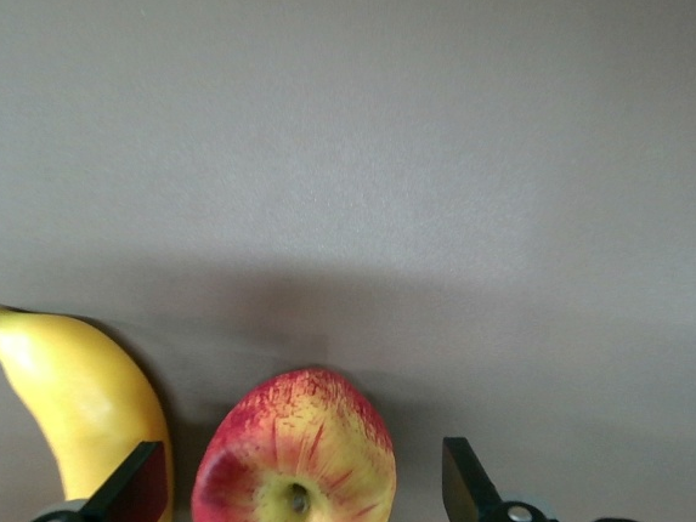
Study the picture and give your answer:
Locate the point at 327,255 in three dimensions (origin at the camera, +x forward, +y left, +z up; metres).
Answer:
(0.203, 0.009, 0.002)

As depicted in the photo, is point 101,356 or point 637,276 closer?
point 101,356

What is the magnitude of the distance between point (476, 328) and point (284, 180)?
10.6 centimetres

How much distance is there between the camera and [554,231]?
210mm

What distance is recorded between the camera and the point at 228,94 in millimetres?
198

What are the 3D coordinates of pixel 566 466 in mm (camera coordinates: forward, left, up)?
(215, -101, -95)

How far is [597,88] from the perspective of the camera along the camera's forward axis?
0.687 ft

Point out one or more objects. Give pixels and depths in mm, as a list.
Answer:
- apple (296, 480): 151 mm
- banana (78, 401): 169 mm

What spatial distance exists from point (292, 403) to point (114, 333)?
0.295ft

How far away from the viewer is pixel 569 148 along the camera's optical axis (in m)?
0.209

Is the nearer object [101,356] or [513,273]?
[101,356]

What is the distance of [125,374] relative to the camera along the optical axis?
18.3cm

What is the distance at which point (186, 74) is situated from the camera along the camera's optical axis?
19.6 cm

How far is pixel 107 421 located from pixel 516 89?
0.214m

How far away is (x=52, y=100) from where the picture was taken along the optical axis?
0.192m

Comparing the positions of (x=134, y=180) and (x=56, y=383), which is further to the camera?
(x=134, y=180)

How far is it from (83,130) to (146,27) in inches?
1.98

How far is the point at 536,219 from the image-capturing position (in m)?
0.210
